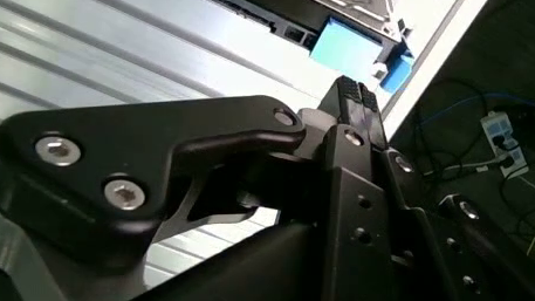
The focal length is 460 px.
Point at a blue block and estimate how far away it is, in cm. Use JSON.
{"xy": [342, 49], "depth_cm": 19.9}
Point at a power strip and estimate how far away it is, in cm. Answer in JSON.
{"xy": [496, 125], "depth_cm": 134.0}
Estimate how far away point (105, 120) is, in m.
0.08
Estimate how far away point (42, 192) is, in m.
0.07
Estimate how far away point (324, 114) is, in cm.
14.5
